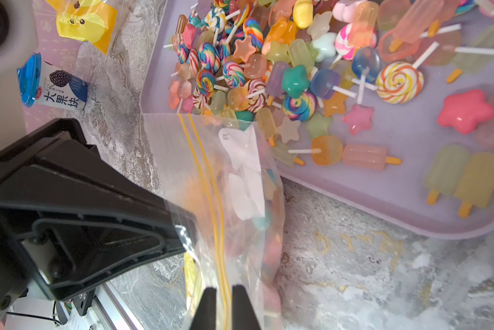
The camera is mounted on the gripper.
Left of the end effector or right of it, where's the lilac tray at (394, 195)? right
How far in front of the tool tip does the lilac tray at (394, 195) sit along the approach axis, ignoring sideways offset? about 0.079 meters
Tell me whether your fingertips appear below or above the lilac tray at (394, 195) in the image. below
